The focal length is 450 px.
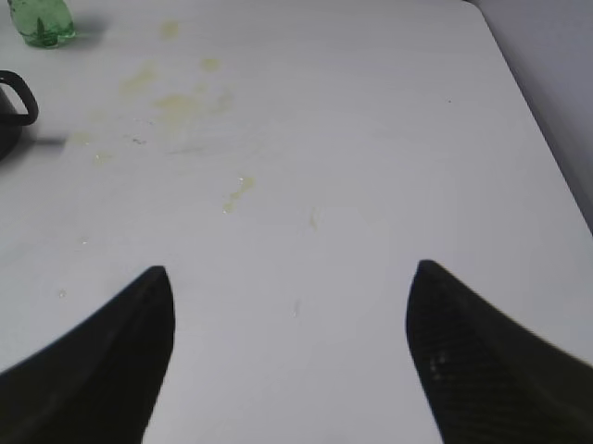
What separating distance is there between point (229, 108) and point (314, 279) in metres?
0.214

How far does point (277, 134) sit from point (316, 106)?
2.31 inches

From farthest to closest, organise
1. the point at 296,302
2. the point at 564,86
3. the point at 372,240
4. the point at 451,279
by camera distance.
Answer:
1. the point at 564,86
2. the point at 372,240
3. the point at 296,302
4. the point at 451,279

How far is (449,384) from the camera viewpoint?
0.097 metres

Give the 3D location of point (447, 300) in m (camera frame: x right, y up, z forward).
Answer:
(0.032, -0.020, 0.097)

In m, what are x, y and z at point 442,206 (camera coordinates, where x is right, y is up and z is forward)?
(0.126, -0.001, 0.399)

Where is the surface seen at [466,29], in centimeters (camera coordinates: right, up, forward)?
(21.1, 22.1, 57.5)

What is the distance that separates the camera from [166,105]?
0.469 meters

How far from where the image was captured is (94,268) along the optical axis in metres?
0.351

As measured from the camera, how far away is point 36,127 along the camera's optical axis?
1.455ft

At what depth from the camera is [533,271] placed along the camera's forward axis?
363 millimetres

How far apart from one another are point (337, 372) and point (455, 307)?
0.233 meters

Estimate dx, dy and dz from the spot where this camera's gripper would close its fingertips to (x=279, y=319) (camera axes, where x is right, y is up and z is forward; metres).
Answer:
(-0.013, -0.058, 0.209)

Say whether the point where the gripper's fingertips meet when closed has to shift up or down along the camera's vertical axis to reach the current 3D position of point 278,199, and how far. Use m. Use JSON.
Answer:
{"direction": "up", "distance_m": 0.031}

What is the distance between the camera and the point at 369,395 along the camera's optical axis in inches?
11.83

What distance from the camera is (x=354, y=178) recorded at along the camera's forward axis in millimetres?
416

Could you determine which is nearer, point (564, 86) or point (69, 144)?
point (69, 144)

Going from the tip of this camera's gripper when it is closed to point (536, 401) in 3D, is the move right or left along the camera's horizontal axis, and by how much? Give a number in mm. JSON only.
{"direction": "right", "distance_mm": 35}

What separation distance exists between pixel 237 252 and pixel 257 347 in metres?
0.080

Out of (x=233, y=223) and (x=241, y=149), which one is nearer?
(x=233, y=223)

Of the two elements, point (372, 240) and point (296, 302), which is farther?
point (372, 240)

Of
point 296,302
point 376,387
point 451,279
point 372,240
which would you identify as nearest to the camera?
point 451,279

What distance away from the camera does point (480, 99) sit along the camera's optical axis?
49.0cm

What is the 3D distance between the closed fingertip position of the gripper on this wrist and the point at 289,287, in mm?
229

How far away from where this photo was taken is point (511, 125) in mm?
467

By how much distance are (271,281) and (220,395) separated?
88mm

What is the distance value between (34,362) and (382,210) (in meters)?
0.339
